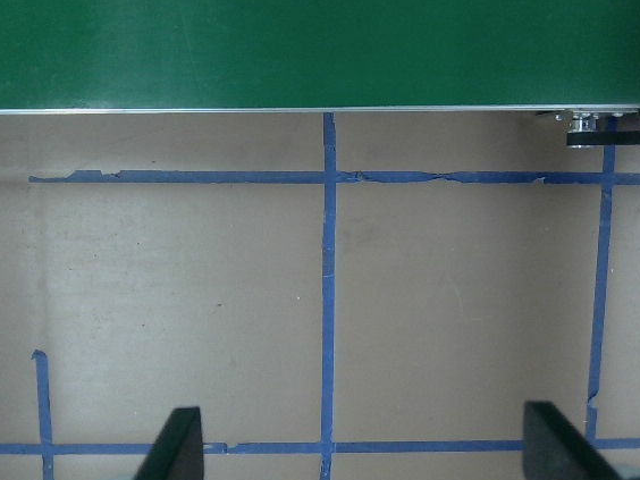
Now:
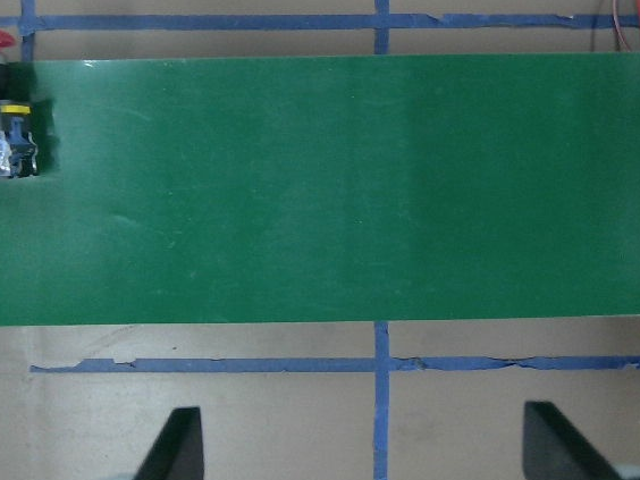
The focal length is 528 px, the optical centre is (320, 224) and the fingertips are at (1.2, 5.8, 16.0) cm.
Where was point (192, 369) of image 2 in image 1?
[169, 180]
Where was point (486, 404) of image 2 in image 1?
[417, 212]
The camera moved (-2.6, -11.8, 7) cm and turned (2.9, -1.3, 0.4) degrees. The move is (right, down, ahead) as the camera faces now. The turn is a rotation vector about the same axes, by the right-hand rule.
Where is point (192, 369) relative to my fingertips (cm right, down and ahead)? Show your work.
Match in image 1: (169, 180)
Lens distortion: small
Corrected for the turn = (169, 180) rotated by (-2.9, 1.3, -0.4) degrees = (182, 208)
Shift in y = 208 - 369 = -161 px
Pixels from centre = 208 - 224 = -16 px
Depth = (focal length × move down - pixels from centre × move ahead) / shift = (528 × (-11.8) - (-16) × 7) / (-161) = (-6230.4 - (-112)) / (-161) = -6118.4 / (-161) = 38.0 cm
Right of the camera = (x - centre x) × depth / focal length = (192 - 320) × 38.0 / 528 = -9.2 cm
Down from the camera = (y - centre y) × depth / focal length = (369 - 224) × 38.0 / 528 = 10.4 cm
Offset = (right, down, depth) - fingertips = (-9.2, 10.4, 38.0) - (1.2, 5.8, 16.0) = (-10.4, 4.6, 22.0) cm
Between the fingers? no
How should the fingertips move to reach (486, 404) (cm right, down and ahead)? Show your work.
Match in image 1: (417, 212)
Lens distortion: small
Corrected for the turn = (417, 212) rotated by (-2.9, 1.3, -0.4) degrees = (429, 238)
Shift in y = 238 - 404 = -166 px
Pixels from centre = 238 - 224 = 14 px
Depth = (focal length × move down - pixels from centre × move ahead) / shift = (528 × (-11.8) - 14 × 7) / (-166) = (-6230.4 - 98) / (-166) = -6328.4 / (-166) = 38.1 cm
Right of the camera = (x - centre x) × depth / focal length = (486 - 320) × 38.1 / 528 = 12.0 cm
Down from the camera = (y - centre y) × depth / focal length = (404 - 224) × 38.1 / 528 = 13.0 cm
Offset = (right, down, depth) - fingertips = (12.0, 13.0, 38.1) - (1.2, 5.8, 16.0) = (10.8, 7.2, 22.1) cm
Between the fingers? no
